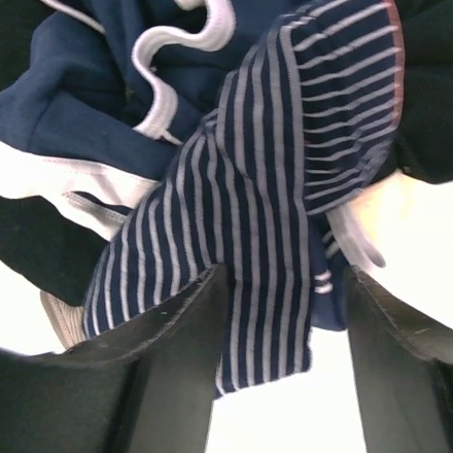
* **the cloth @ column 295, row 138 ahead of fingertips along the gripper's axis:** 2.4 cm.
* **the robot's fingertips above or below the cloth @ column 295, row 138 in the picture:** Below.
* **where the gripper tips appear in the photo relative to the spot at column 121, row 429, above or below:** Above.
